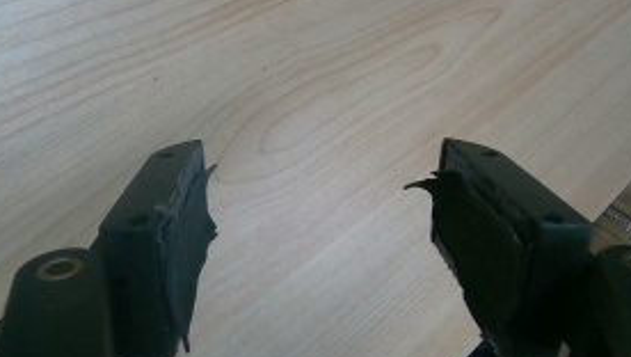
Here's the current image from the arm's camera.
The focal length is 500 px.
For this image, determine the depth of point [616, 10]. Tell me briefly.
The estimated depth of point [616, 10] from the camera is 31.0 centimetres.
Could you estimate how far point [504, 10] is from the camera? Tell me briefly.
Measured from the camera, point [504, 10] is 26.4 centimetres away.
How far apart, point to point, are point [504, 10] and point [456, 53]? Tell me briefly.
The straight-line distance between point [504, 10] and point [456, 53] is 4.4 centimetres.
